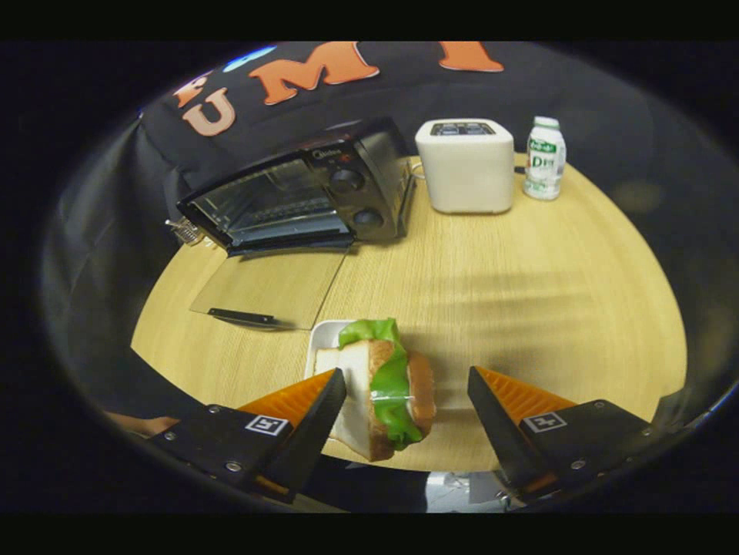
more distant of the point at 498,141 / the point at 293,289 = point at 293,289
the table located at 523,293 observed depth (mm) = 228
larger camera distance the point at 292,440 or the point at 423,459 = point at 423,459
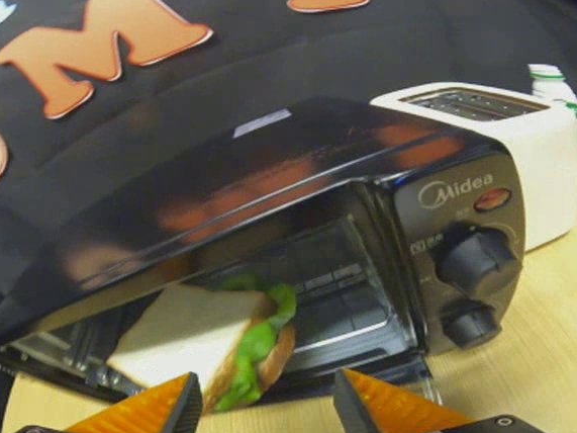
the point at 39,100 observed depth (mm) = 362
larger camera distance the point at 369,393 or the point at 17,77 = point at 17,77
